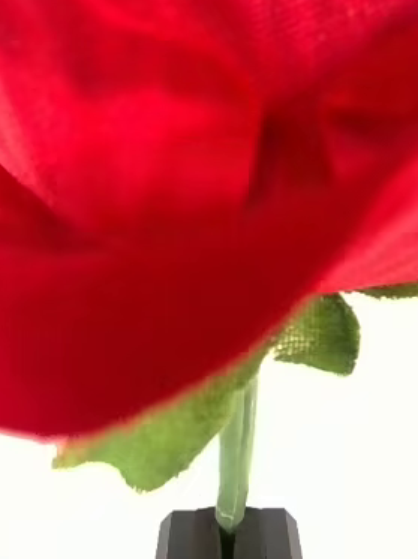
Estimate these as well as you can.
[request] The point at (379, 492) is how far from the camera?
[reply] approximately 14.8 centimeters
[request] How far back from the lens is the point at (331, 418)?
[reply] approximately 14.2 centimeters
[request] Work out how far the point at (304, 391) is from the camera's viewpoint.
[reply] approximately 14.0 centimeters
